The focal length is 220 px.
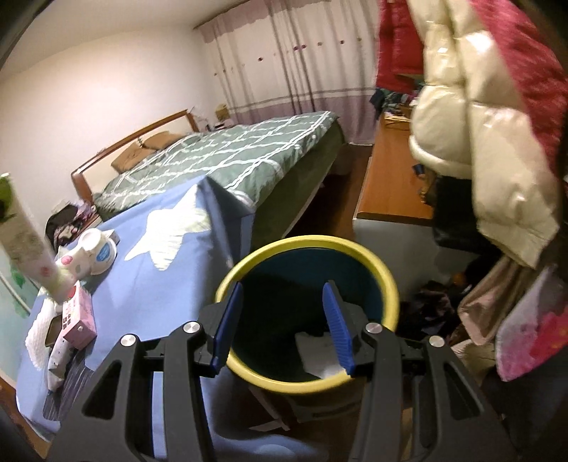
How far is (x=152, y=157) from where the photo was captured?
1986 mm

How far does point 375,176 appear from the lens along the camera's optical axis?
71.8 centimetres

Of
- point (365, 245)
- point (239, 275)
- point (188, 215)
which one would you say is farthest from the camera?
point (365, 245)

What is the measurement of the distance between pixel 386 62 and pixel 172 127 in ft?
9.784

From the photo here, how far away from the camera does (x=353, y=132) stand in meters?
2.541

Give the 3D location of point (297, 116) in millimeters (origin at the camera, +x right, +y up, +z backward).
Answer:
(167, 1220, -2054)

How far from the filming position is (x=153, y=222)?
41.8 centimetres

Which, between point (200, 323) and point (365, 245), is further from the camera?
point (365, 245)

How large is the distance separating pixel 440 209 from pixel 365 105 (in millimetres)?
2615

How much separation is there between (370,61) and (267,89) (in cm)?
152.2

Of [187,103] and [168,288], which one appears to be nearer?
[168,288]

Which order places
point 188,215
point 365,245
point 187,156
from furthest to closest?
point 187,156, point 365,245, point 188,215

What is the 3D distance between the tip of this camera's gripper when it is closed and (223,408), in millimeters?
140

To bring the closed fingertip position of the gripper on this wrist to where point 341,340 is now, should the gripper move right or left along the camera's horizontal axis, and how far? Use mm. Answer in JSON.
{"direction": "right", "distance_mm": 23}

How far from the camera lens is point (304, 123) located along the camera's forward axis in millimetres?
1658

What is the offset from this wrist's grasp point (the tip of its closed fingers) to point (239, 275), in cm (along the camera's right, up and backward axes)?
(-6.3, -2.8, -19.1)

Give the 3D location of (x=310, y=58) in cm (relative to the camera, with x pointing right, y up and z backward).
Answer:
(37.7, 226.0, -214.3)

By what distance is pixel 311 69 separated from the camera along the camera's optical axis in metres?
2.250

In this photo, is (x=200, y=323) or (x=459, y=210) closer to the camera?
(x=200, y=323)

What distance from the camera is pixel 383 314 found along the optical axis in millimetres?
224

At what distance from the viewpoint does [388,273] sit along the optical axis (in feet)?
0.827

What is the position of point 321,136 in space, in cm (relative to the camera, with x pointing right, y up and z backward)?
(30.8, 73.2, -152.8)

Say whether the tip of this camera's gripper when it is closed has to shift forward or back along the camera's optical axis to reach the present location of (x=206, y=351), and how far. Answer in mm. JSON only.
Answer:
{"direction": "back", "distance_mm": 62}

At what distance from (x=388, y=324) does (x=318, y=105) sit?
2952 millimetres

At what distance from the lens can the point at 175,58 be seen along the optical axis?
7.271 feet

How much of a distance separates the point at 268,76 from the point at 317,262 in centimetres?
315.9
